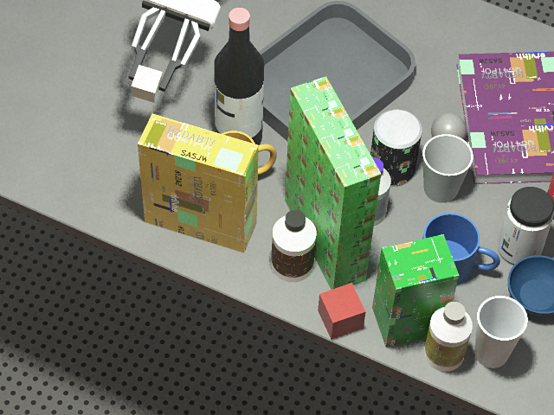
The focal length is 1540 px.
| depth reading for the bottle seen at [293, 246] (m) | 2.25 |
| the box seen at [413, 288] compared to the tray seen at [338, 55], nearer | box |
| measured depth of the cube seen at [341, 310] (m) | 2.25 |
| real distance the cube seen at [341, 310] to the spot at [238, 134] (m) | 0.32 |
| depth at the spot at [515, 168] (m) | 2.42 |
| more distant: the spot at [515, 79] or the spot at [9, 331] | spot at [9, 331] |
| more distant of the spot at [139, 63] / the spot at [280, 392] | spot at [280, 392] |
